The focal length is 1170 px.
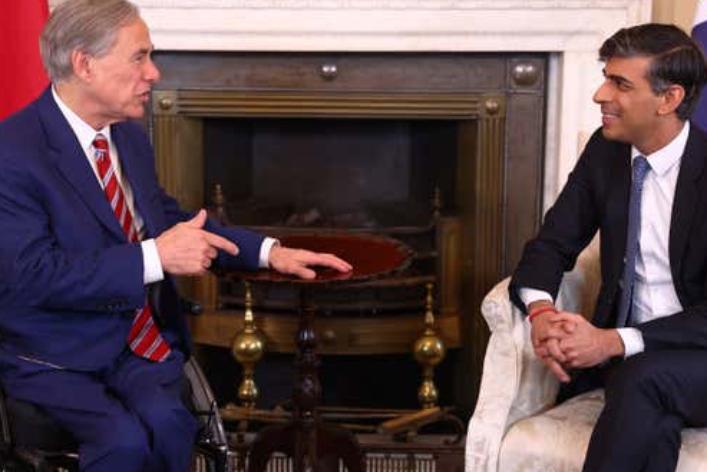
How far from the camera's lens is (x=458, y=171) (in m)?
3.72

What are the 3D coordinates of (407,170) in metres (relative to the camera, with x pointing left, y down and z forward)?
(-0.18, -0.22, 3.90)

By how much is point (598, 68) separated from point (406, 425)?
3.80 ft

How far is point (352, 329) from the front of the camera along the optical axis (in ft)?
11.8

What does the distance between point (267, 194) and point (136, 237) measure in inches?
59.5

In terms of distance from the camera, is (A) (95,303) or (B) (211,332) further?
(B) (211,332)

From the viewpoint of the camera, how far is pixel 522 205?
352 centimetres

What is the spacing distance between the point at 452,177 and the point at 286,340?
755mm

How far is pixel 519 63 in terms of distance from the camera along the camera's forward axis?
3446mm

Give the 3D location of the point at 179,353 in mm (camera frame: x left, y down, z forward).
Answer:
(354, 240, 2379)

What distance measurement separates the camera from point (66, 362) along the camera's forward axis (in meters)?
2.22

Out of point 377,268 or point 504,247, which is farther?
point 504,247

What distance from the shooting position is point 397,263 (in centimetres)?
251

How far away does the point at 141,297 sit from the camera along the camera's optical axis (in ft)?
7.11

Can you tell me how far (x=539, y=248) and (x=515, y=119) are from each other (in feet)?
3.47

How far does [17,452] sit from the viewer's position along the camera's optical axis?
213 cm

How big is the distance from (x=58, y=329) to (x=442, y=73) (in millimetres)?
1633

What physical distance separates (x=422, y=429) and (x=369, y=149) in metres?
0.93

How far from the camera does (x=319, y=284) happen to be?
237 centimetres

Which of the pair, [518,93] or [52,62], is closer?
[52,62]

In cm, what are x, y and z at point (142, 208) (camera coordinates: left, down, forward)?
(43, -6, 238)
